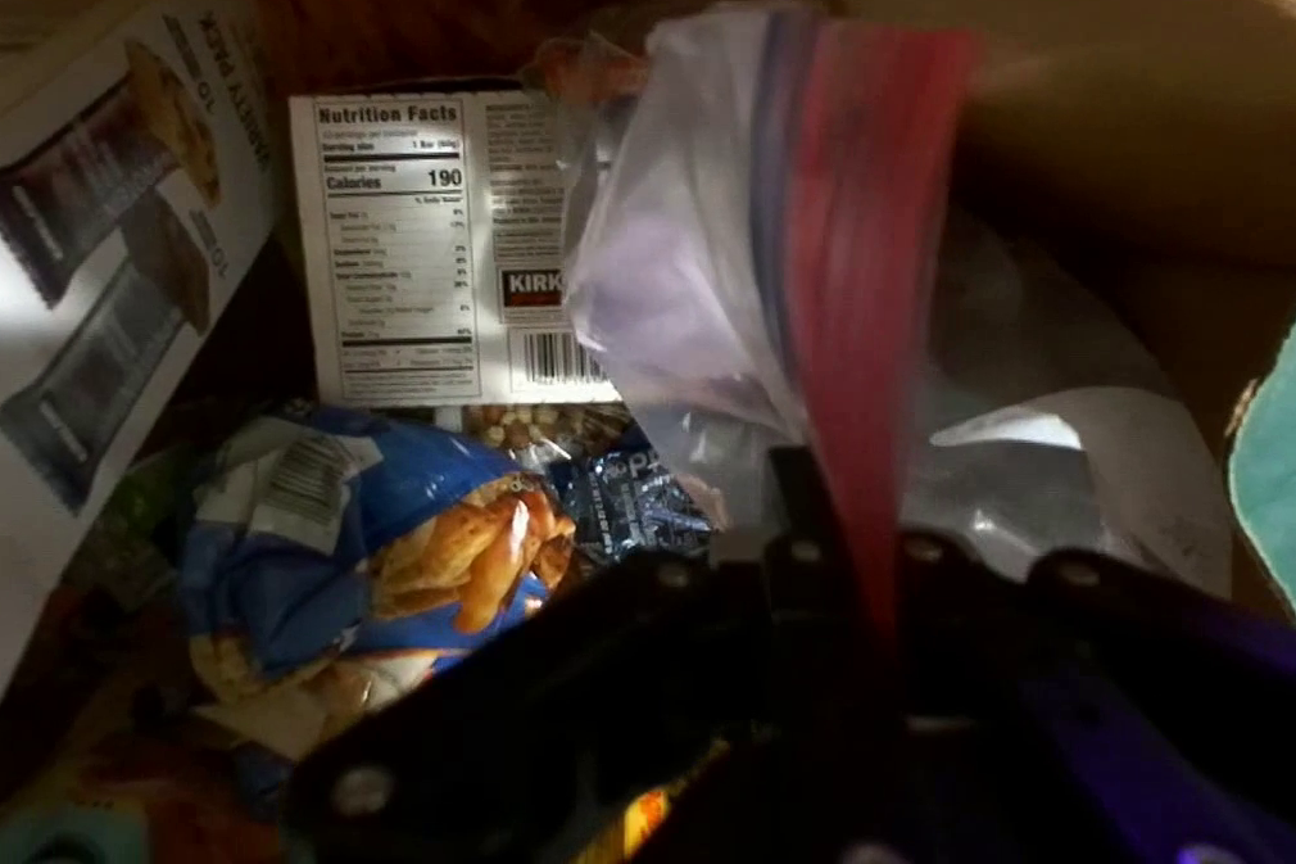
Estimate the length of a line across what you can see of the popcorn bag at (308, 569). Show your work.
Physical size ≈ 12.0 cm
Edges: (190, 644), (497, 452)
Size in the image = √((497 - 190)² + (644 - 452)²) = 362 px
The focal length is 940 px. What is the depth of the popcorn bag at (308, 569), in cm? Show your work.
Depth = focal length × physical size / size in the image = 940 × 12.0 / 362 = 31.2 cm
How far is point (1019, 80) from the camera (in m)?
0.221
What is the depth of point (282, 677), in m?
0.310
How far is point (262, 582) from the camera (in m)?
0.312
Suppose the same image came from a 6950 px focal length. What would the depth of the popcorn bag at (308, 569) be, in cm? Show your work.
Depth = focal length × physical size / size in the image = 6950 × 12.0 / 362 = 230.4 cm
